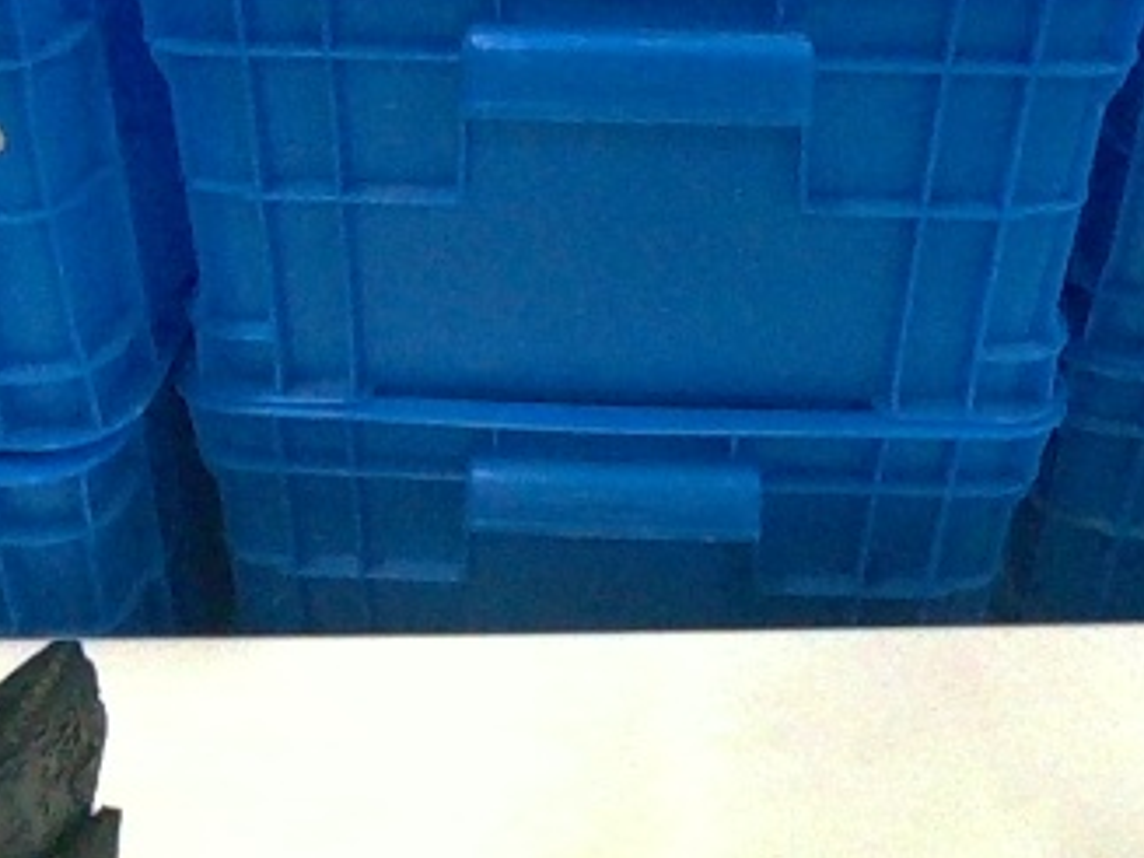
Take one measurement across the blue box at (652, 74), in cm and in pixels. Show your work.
Physical size ~ 29.2 cm
Endpoints: (159, 61), (1114, 88)
Size in the image = sqrt((1114 - 159)**2 + (88 - 61)**2) = 955 px
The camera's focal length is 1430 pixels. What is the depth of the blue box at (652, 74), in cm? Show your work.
Depth = focal length * physical size / size in the image = 1430 * 29.2 / 955 = 43.7 cm
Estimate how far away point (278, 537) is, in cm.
53.0
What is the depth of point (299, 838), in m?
0.401
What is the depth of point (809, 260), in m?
0.463
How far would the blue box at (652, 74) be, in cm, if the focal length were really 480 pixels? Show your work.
Depth = focal length * physical size / size in the image = 480 * 29.2 / 955 = 14.7 cm
